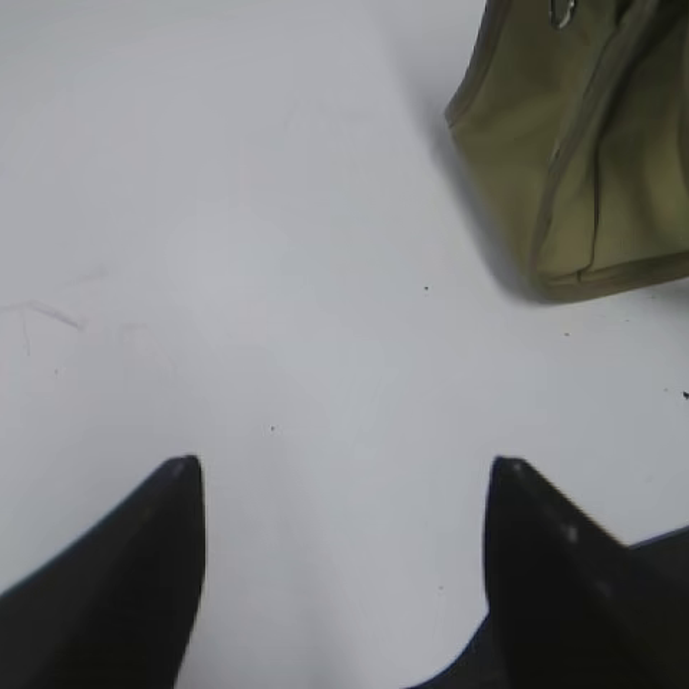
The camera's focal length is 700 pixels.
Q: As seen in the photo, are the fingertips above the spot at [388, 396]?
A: No
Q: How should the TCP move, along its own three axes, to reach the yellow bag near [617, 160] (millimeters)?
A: right 132; up 26; forward 242
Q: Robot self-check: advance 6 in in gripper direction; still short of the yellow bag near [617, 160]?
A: Yes
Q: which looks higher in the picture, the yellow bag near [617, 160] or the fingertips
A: The yellow bag near [617, 160]
